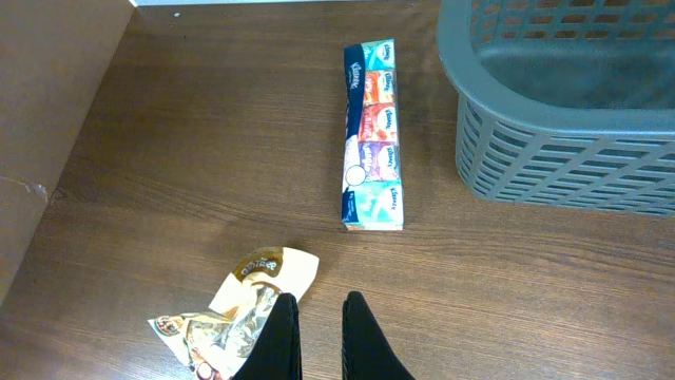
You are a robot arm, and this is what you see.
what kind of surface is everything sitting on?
it's a brown surface with a wood-grain look.
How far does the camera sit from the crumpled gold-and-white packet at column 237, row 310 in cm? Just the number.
41.4
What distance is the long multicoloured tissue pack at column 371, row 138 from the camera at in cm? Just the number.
44.2
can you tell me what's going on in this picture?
a dark gripper is over a brown surface with a crumpled wrapper, a long multicoloured pack and a slatted plastic basket on it.
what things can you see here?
a long colourful pack, a crumpled packet, a blue-grey plastic basket and dark gripper fingers
